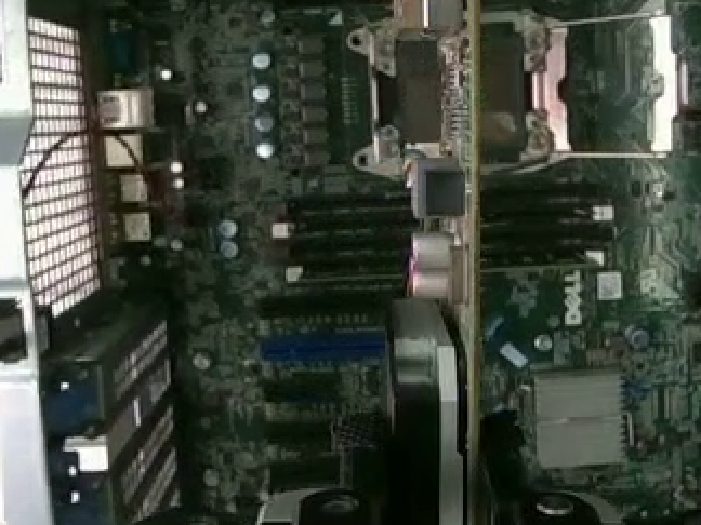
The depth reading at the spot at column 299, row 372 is 16.5 inches.
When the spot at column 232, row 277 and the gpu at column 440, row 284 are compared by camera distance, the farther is the spot at column 232, row 277.
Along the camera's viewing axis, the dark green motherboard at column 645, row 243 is 15.9 inches out.
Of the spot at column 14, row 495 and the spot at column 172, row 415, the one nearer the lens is the spot at column 14, row 495.
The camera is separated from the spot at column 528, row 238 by 15.8 inches.
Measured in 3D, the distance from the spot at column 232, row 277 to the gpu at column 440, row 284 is 10.3 inches.
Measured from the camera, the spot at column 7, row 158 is 10.1 inches away.
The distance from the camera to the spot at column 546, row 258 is 15.8 inches.
